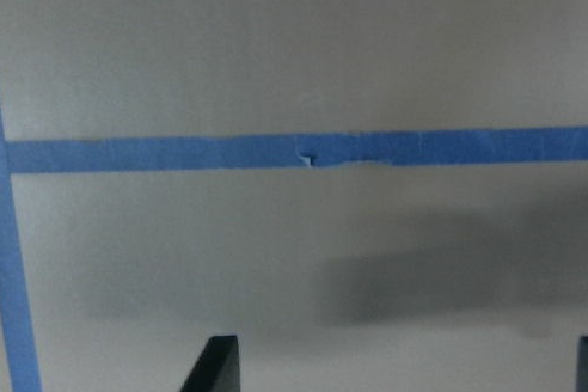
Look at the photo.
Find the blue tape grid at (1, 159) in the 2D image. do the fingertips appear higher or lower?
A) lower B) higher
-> A)
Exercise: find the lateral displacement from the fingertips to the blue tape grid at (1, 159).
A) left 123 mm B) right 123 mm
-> A)
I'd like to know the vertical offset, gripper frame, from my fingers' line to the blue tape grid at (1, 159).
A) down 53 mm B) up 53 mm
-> B)
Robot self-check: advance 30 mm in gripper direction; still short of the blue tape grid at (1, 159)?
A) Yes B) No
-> B)
